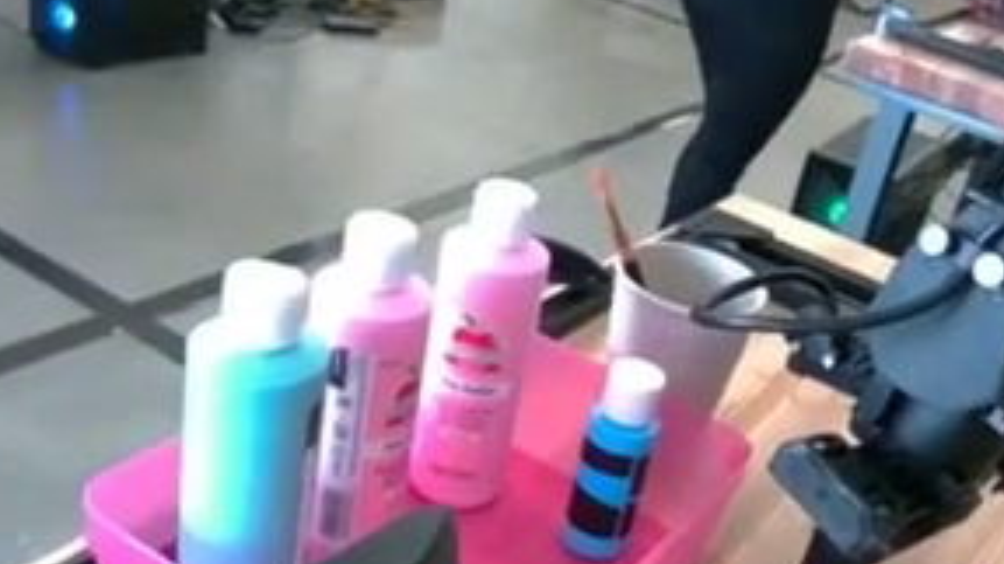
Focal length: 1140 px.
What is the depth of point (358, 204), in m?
2.913
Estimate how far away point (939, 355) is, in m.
0.455
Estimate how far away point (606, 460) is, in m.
0.530
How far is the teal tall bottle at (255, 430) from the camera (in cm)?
39.4
